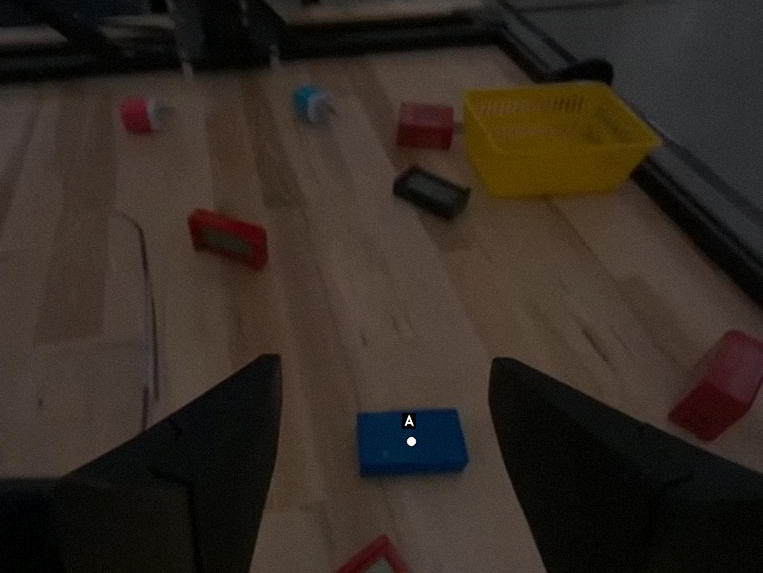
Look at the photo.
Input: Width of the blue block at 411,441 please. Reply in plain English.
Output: Roughly 0.038 m.
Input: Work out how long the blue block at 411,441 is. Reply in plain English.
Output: It measures roughly 0.062 m.
